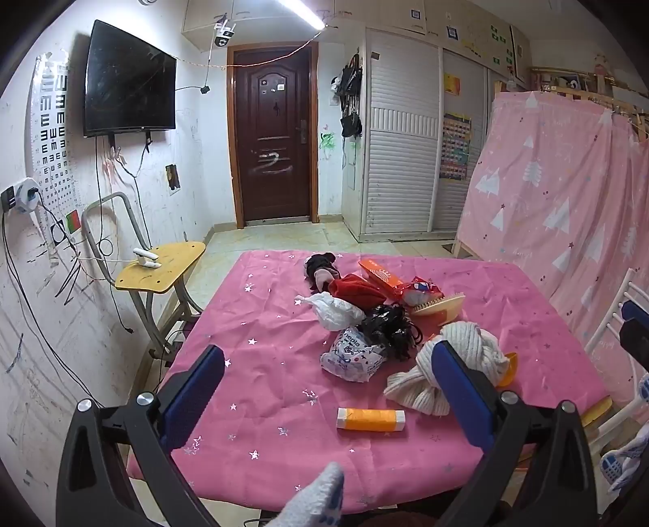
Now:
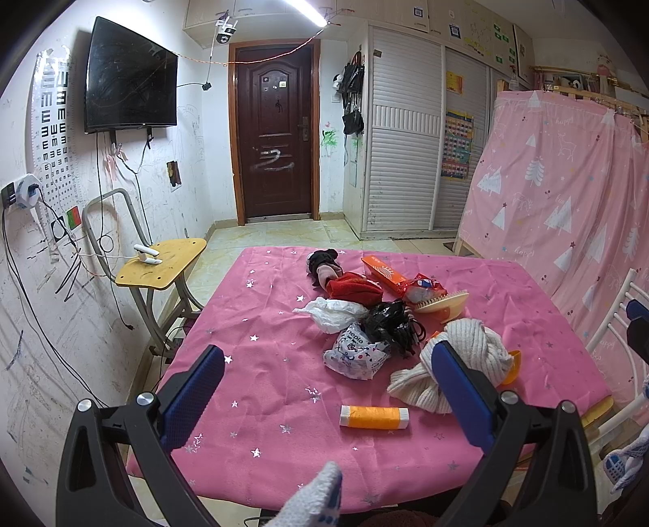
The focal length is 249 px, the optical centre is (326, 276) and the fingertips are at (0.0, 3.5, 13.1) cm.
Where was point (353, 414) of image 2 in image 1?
[350, 417]
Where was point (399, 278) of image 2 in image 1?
[396, 281]
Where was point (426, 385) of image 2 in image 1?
[422, 388]
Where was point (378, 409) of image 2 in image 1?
[374, 411]
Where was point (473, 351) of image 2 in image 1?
[469, 354]
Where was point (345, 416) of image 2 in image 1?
[342, 418]
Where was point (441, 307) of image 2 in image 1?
[437, 310]
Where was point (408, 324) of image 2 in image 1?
[406, 329]
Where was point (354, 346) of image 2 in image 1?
[350, 349]
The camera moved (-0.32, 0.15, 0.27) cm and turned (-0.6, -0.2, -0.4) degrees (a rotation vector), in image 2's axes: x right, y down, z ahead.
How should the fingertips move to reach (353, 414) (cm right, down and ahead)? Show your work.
Match in image 1: (350, 417)
Lens distortion: too large to triangulate
Estimated depth ≈ 17.7 cm
Right of the camera ≈ 2.2 cm
Down from the camera ≈ 11.1 cm
From the fingertips = (right, down, depth) - fingertips = (2.2, 11.1, 17.7) - (0.0, 3.5, 13.1) = (2.2, 7.6, 4.6) cm
Between the fingers? no
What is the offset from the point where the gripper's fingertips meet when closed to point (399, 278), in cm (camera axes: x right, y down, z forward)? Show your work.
Match in image 1: (396, 281)
Lens distortion: small
Corrected for the turn = (396, 281) rotated by (0.6, 0.2, 0.4) degrees = (397, 279)
Disparity in x = 397 - 399 = -2 px, too small to triangulate
Estimated depth ≈ 34.6 cm
Right of the camera ≈ 10.4 cm
Down from the camera ≈ 0.3 cm
From the fingertips = (right, down, depth) - fingertips = (10.4, 0.3, 34.6) - (0.0, 3.5, 13.1) = (10.4, -3.2, 21.5) cm
Between the fingers? no
